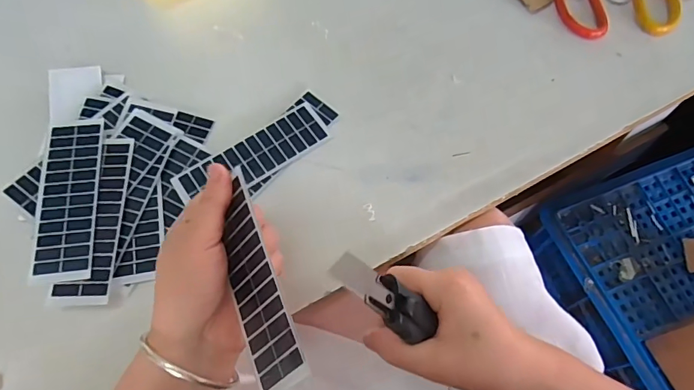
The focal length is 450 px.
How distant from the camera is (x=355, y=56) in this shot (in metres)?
0.437

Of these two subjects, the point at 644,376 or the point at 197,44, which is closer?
the point at 197,44

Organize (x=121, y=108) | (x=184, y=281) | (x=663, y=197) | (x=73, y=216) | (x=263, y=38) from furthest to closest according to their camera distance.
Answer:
1. (x=663, y=197)
2. (x=263, y=38)
3. (x=121, y=108)
4. (x=73, y=216)
5. (x=184, y=281)

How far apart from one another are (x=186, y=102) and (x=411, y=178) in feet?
0.713

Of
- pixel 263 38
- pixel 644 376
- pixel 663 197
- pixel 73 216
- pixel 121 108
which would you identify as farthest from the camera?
pixel 663 197

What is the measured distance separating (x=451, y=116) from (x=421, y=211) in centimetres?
9.9

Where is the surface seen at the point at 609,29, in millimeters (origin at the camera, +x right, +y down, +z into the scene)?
(255, -161, 437)

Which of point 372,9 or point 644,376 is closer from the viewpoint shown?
point 372,9

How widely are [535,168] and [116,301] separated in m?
0.350

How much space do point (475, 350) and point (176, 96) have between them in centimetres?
33.6

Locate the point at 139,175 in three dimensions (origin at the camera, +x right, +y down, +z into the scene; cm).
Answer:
(-16.9, -1.6, 37.7)

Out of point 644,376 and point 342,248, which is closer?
point 342,248

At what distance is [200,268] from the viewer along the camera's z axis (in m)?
0.268

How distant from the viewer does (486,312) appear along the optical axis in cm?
27.6

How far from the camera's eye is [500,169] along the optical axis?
0.384 metres

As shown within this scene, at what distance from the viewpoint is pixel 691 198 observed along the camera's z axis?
77.1 cm

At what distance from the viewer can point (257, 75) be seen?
43.5 centimetres

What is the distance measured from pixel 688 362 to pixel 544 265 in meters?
0.263

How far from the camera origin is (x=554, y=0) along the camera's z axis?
0.453 metres

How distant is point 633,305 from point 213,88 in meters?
0.696

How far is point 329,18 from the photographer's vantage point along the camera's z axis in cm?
45.6

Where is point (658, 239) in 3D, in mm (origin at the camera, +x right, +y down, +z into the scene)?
(524, 74, 749)

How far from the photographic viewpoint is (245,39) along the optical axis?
454 millimetres
